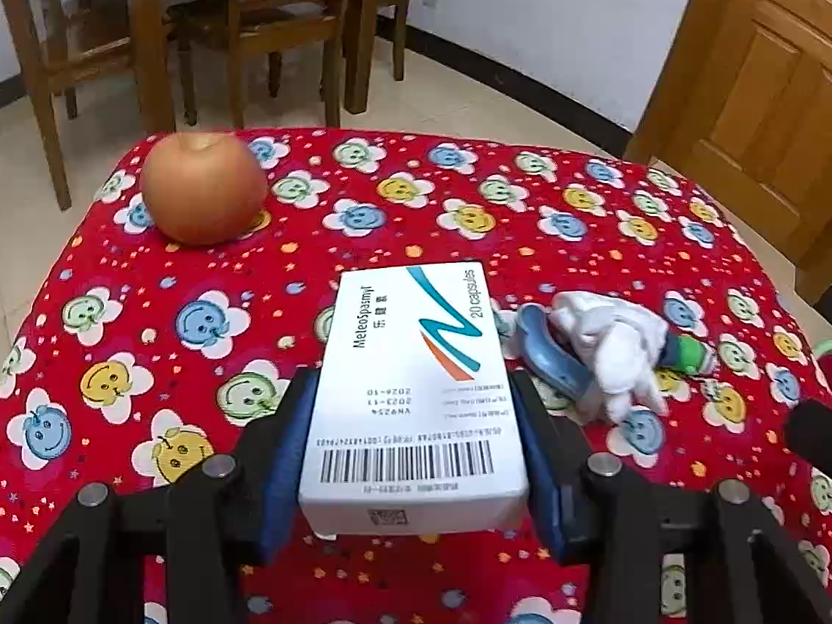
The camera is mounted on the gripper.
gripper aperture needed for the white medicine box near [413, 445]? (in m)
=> 0.047 meters.
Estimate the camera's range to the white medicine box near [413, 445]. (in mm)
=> 93 millimeters.
